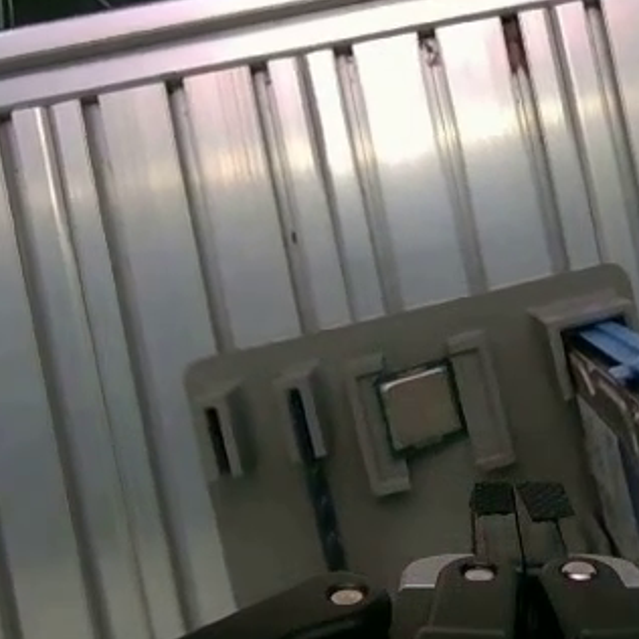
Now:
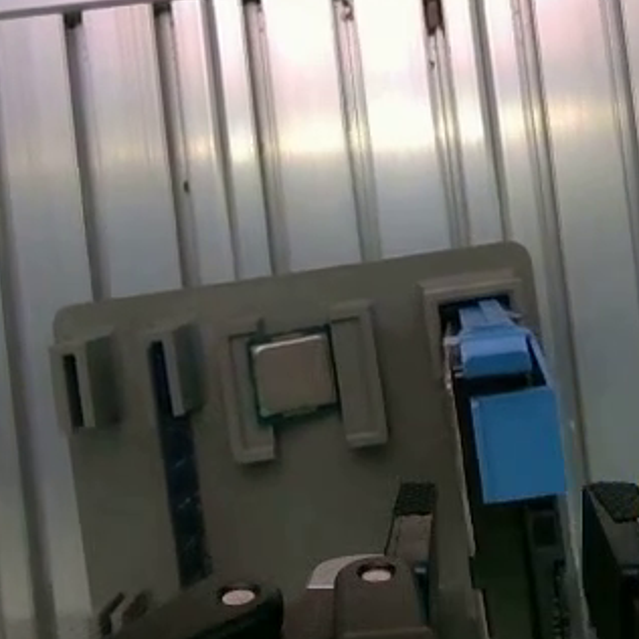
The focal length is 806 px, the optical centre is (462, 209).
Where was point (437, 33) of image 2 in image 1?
[520, 71]
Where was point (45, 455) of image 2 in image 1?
[185, 504]
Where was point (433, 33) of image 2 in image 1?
[516, 71]
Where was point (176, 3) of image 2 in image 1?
[272, 62]
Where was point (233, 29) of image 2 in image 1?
[329, 83]
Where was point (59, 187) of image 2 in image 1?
[175, 247]
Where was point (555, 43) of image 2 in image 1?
[632, 72]
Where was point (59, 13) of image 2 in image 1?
[162, 81]
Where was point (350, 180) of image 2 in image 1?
[452, 218]
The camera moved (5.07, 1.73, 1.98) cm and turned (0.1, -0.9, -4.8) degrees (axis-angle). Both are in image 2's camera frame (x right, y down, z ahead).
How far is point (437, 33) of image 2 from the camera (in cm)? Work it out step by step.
In image 1: (520, 71)
Lens distortion: small
With the camera's turn undone = (520, 71) rotated by (-0.1, 0.9, 4.8) degrees = (544, 78)
Disparity in x = 544 - 437 = 107 px
Pixels from centre = 544 - 462 = 82 px
Depth = (focal length * move right - pixels from centre * move ahead) / disparity = (806 * 5.07 - 82 * 1.98) / 107 = (4086.42 - 162.36) / 107 = 3924.06 / 107 = 36.7 cm
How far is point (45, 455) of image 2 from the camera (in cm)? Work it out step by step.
In image 1: (185, 504)
Lens distortion: small
With the camera's turn undone = (185, 504) rotated by (-0.1, 0.9, 4.8) degrees = (175, 480)
Disparity in x = 175 - 45 = 130 px
Pixels from centre = 175 - 462 = -287 px
Depth = (focal length * move right - pixels from centre * move ahead) / disparity = (806 * 5.07 - (-287) * 1.98) / 130 = (4086.42 - (-568.26)) / 130 = 4654.68 / 130 = 35.8 cm
